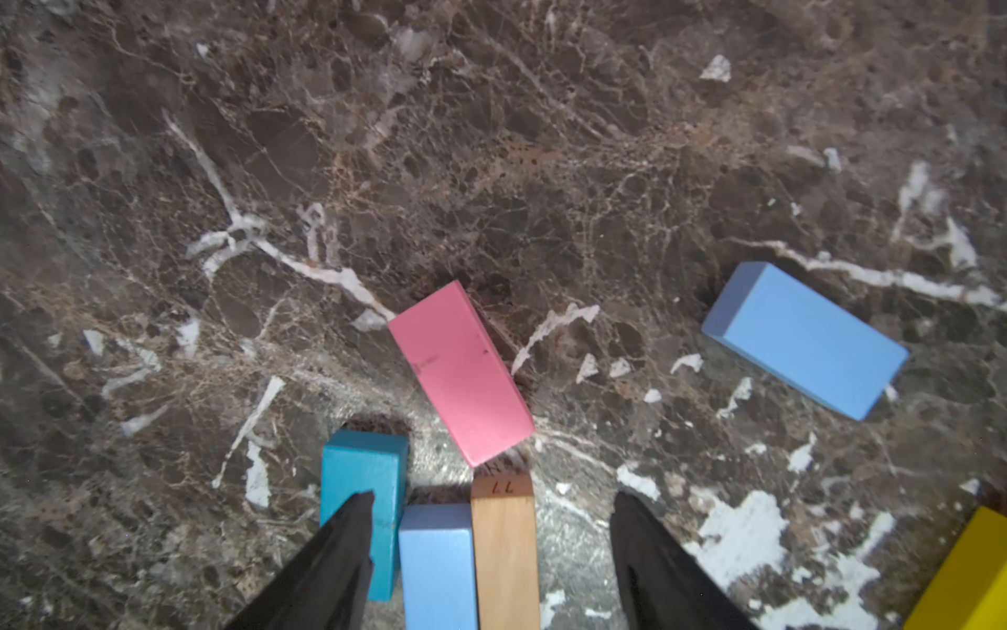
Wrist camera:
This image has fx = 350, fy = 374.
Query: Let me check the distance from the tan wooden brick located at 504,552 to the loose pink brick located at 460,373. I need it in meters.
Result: Roughly 0.069 meters in a straight line.
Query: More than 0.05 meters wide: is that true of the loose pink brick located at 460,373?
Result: No
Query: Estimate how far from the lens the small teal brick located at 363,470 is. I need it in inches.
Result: It's roughly 5.3 inches from the lens.
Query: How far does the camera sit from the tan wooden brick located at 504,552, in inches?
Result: About 5.4 inches from the camera.
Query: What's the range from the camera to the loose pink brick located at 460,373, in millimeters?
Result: It's 128 millimeters away.
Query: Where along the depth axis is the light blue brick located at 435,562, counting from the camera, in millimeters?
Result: Close to 138 millimeters.
